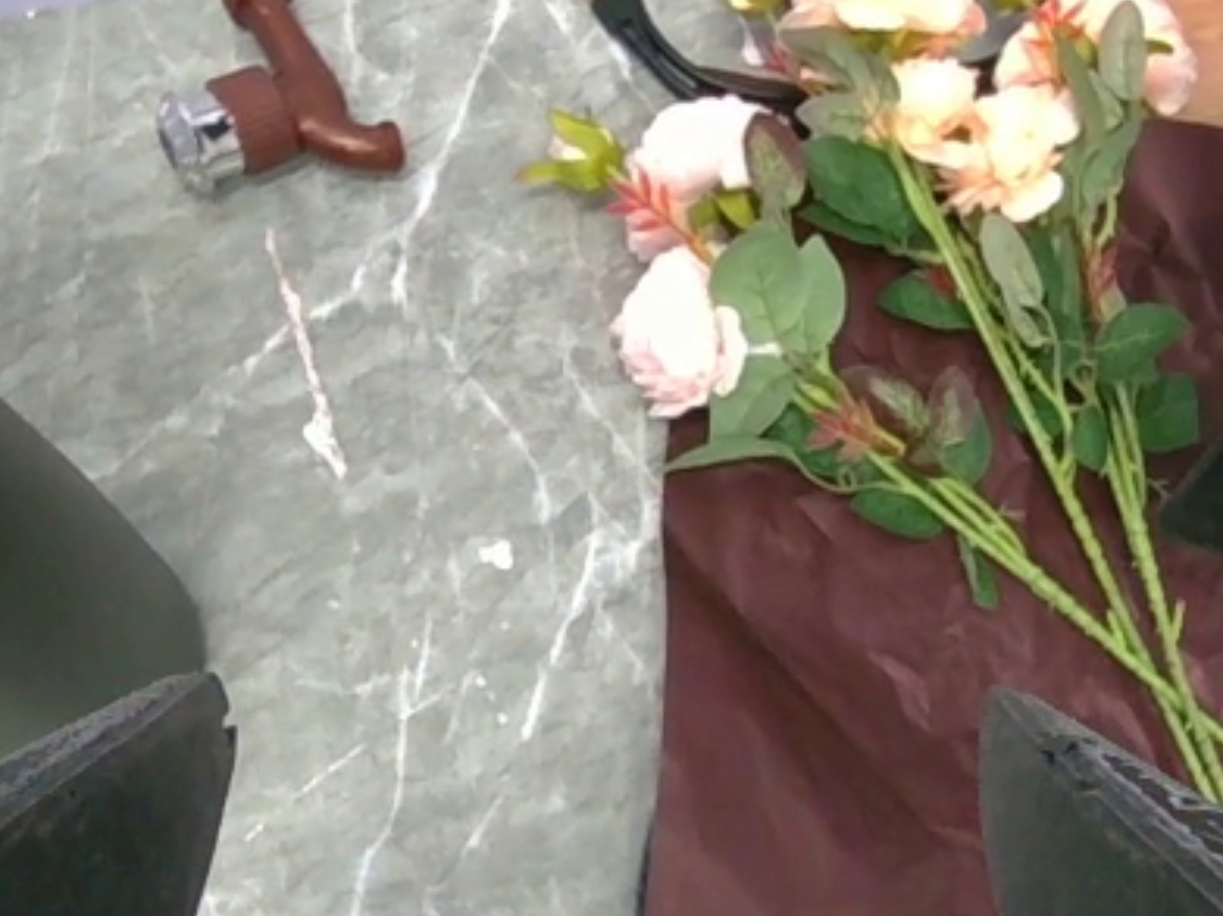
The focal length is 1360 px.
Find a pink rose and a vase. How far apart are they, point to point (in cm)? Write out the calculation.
Pink rose: at (680, 339), depth ≈ 49.3 cm
Vase: at (17, 620), depth ≈ 31.2 cm
Offset in the image plane ≈ 18.3 cm
Depth offset = 49.3 − 31.2 = 18.1 cm
Total distance = √(offset in the image plane² + depth offset²) = √(18.3² + 18.1²) = 25.7 cm
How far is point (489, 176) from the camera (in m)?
0.550
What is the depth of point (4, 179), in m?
0.515
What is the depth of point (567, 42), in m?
0.572
